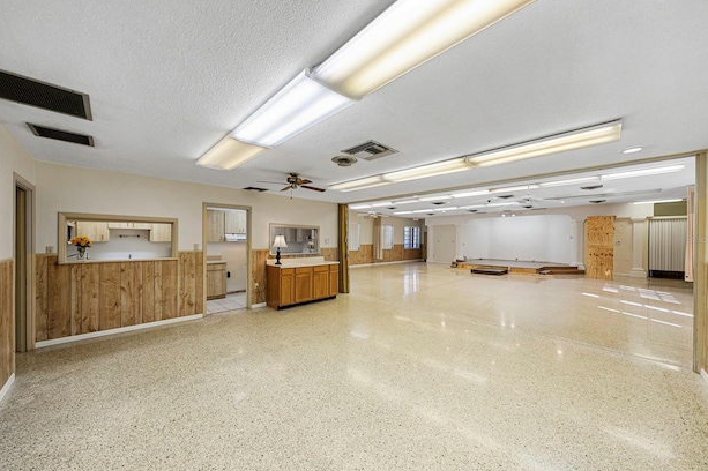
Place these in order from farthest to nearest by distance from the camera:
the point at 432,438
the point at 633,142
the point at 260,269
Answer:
the point at 260,269 > the point at 633,142 > the point at 432,438

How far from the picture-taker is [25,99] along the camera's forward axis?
6.48 feet

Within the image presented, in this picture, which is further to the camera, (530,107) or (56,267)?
(56,267)

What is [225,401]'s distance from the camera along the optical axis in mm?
2325

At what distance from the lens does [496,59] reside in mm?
1497

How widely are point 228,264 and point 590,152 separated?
24.0 ft

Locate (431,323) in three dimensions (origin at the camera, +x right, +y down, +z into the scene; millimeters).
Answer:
(1269, 1444, 4350)

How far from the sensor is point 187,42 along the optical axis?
4.70 feet

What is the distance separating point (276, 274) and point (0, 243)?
11.2 feet

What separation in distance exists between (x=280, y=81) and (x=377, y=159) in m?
1.87

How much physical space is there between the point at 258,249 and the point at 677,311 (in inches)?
319

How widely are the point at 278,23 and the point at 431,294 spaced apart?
621 cm

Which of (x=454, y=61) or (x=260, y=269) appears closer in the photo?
(x=454, y=61)

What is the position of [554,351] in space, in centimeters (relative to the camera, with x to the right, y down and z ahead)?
(247, 143, 325)

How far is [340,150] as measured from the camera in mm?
3099

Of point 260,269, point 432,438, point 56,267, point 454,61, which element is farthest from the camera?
point 260,269

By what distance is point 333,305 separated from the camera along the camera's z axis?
5.67 meters

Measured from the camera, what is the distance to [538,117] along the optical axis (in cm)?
221

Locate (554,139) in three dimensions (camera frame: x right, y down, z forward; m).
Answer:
(1.94, -0.93, 2.58)

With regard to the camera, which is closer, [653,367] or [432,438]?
[432,438]

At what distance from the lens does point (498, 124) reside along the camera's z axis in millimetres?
2369

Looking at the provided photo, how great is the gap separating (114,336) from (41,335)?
75cm

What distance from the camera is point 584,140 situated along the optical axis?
254 cm
